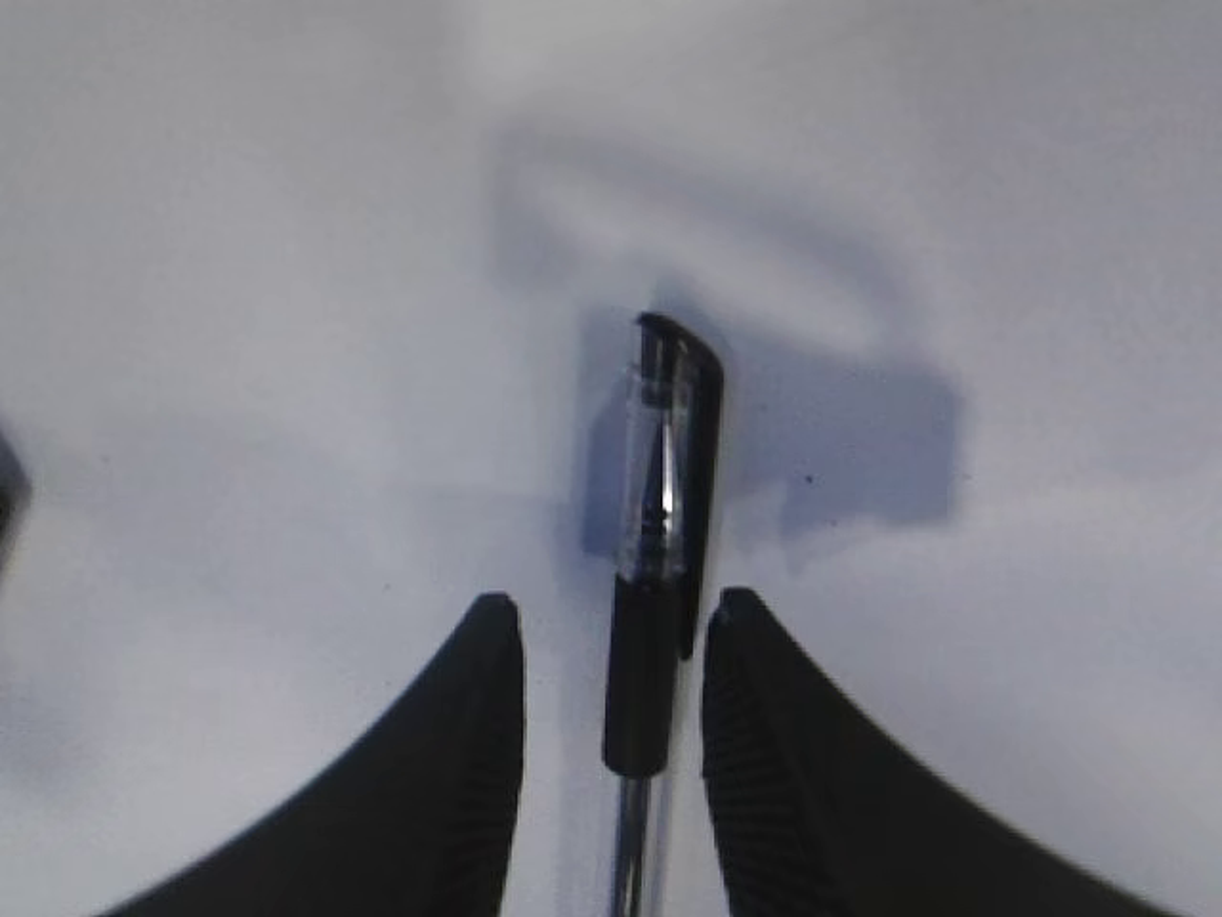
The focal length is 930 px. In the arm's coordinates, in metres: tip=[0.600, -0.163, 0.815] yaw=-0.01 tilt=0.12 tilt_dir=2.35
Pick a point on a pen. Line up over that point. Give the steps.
Pen: pixel (657, 554)
Going straight down, the gripper lands at: (612, 561)
Error right in the image ≈ 0.007 m
Error up in the image ≈ 0.002 m
Image right, in the arm's axes = (cos(yaw), sin(yaw)) = (cos(-0.01), sin(-0.01)) = (1.000, -0.010)
Image up, in the arm's axes = (-sin(yaw), cos(yaw)) = (0.010, 1.000)
Move = error right * image right + error up * image up = 0.007 * (1.000, -0.010) + 0.002 * (0.010, 1.000) = (0.007, 0.002) m
Goal = tip + move = (0.600, -0.163) + (0.007, 0.002) = (0.607, -0.161) m
Distance to move = sqrt(0.007^2 + 0.002^2) = 0.007 m
Lined up before the move (within 0.02 m)? 0.007 < 0.02, so yes
